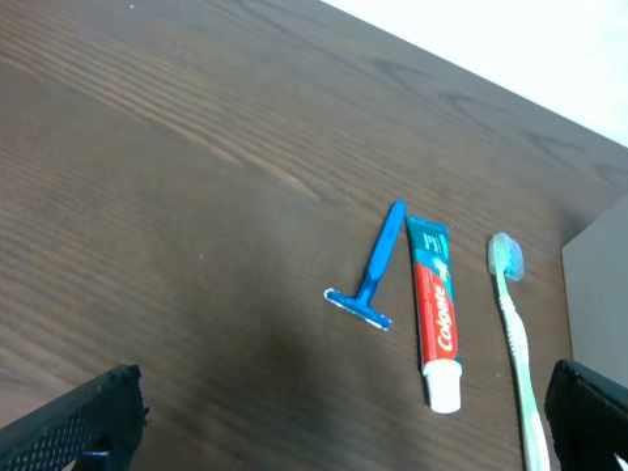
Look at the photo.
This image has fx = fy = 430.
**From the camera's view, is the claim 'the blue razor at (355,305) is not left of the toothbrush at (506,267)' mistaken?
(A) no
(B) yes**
(B) yes

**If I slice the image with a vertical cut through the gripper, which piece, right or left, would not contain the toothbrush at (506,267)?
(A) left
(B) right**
(A) left

